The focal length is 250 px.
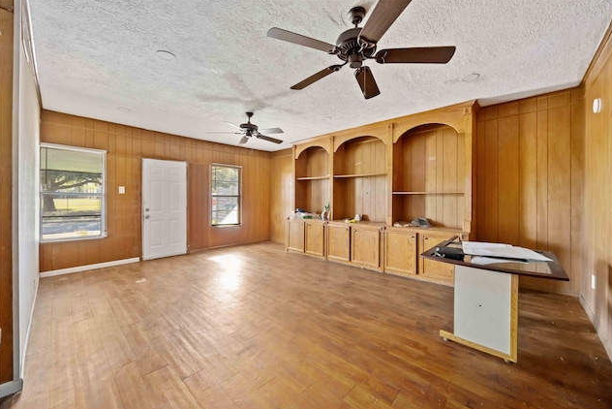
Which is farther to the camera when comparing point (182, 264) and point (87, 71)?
point (182, 264)

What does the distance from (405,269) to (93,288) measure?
4.58m

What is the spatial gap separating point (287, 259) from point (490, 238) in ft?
11.6

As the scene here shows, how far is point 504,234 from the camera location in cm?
360

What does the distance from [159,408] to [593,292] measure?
400 cm

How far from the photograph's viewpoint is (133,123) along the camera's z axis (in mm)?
4699

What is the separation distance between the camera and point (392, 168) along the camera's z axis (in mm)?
4296

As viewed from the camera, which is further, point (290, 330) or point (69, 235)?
point (69, 235)

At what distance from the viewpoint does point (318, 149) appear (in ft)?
20.3

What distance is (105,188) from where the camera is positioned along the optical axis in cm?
456

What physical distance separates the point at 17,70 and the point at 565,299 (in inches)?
222

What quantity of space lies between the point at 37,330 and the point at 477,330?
158 inches

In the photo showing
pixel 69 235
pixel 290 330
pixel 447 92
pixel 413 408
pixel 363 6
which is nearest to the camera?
pixel 413 408

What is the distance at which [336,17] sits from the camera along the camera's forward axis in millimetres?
1912

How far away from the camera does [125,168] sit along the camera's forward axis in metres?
4.82

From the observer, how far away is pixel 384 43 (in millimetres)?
2233

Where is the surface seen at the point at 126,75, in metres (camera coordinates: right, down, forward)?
(-1.99, -1.44, 2.78)

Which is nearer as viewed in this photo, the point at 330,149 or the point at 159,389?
the point at 159,389

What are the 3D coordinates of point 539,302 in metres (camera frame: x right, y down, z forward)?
(2.80, 1.18, 3.01)

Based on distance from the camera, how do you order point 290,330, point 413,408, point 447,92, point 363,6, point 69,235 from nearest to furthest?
point 413,408, point 363,6, point 290,330, point 447,92, point 69,235

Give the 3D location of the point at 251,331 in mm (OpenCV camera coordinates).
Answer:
(-518, 1203, 2376)

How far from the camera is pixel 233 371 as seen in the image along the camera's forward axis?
1.84m

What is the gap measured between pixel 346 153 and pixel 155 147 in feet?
13.3
